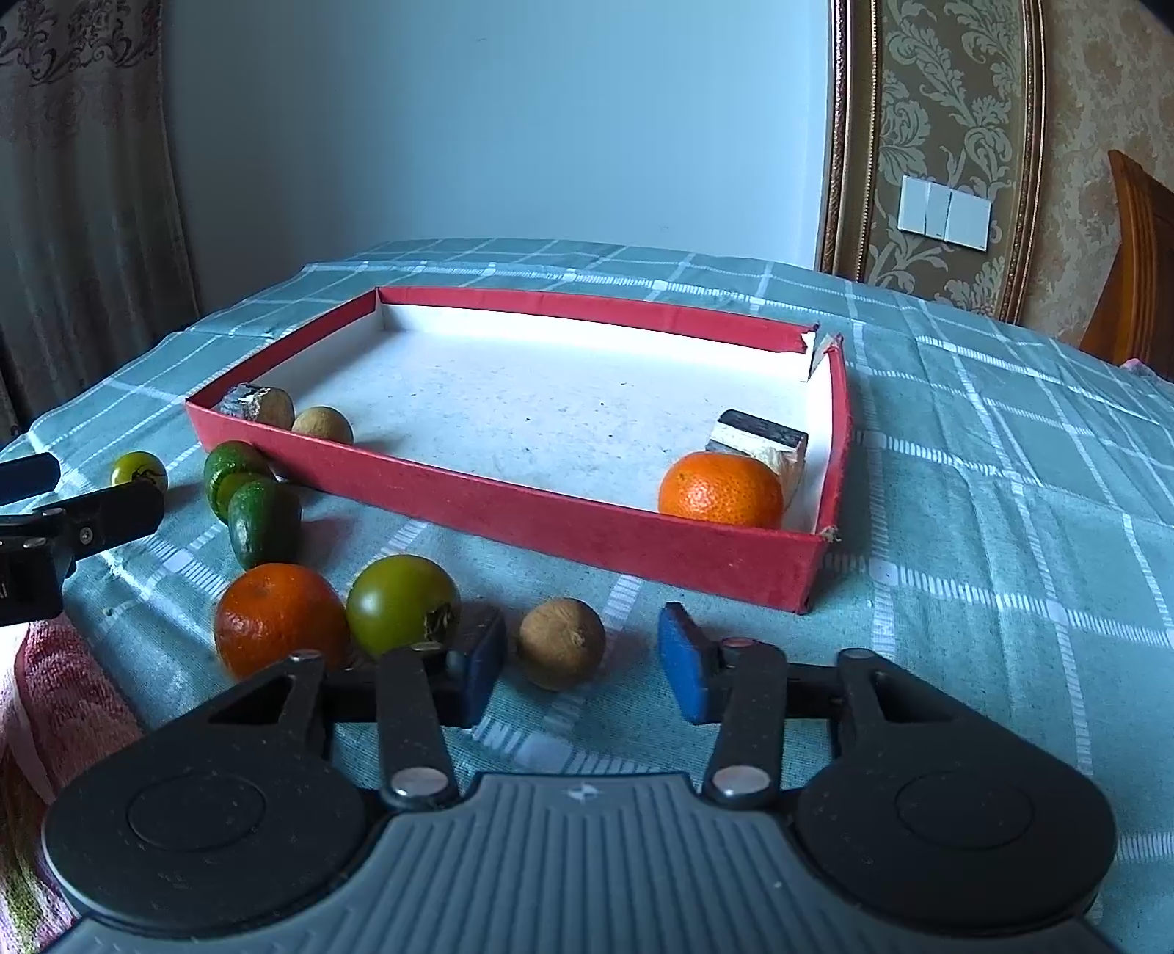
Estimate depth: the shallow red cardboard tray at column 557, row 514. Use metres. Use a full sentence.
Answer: The z-distance from the camera to the shallow red cardboard tray at column 557, row 514 is 0.180 metres.
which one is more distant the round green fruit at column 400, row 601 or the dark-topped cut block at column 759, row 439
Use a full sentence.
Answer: Of the pair the round green fruit at column 400, row 601 and the dark-topped cut block at column 759, row 439, the one farther out is the dark-topped cut block.
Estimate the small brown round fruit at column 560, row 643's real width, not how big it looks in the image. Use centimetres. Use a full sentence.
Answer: To fit around the small brown round fruit at column 560, row 643, the fingers should spread 2.5 centimetres.
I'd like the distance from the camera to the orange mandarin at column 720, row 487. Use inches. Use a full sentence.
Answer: The distance between the lens and the orange mandarin at column 720, row 487 is 6.7 inches.
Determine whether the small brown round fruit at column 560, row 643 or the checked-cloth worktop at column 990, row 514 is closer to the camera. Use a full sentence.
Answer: Of the small brown round fruit at column 560, row 643 and the checked-cloth worktop at column 990, row 514, the one in front from the camera's view is the small brown round fruit.
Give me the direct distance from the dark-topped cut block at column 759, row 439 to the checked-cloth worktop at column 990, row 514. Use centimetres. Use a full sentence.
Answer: The actual distance between the dark-topped cut block at column 759, row 439 and the checked-cloth worktop at column 990, row 514 is close to 13.3 centimetres.
